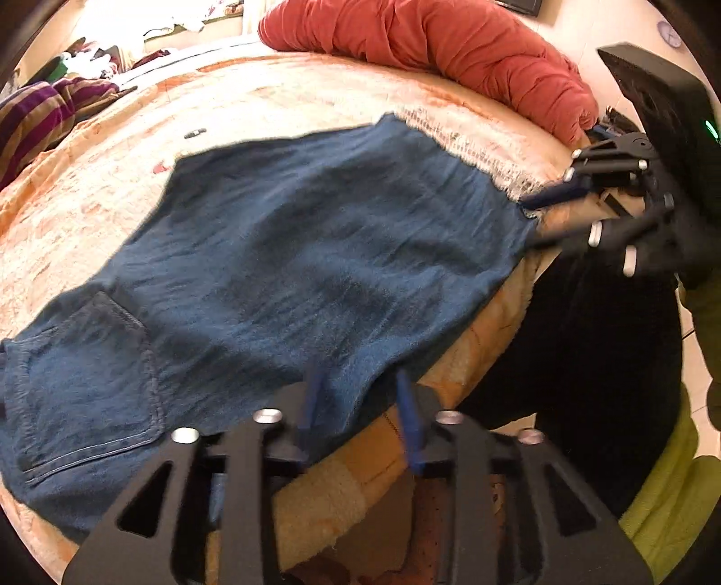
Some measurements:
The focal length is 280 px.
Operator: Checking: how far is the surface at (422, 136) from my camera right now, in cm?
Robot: Approximately 24.3 centimeters.
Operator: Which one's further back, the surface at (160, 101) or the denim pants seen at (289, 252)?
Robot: The surface at (160, 101).
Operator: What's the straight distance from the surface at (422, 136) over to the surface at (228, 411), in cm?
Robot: Approximately 28.3 centimeters.
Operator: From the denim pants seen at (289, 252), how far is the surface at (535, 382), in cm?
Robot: Approximately 24.2 centimeters.
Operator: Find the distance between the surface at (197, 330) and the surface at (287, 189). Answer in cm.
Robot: Approximately 11.1 centimeters.
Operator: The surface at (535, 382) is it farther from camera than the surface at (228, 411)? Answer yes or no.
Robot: Yes.
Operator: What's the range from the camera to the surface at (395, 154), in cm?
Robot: Approximately 21.4 centimeters.
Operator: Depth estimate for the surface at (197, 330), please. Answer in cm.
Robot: Approximately 12.8 centimeters.
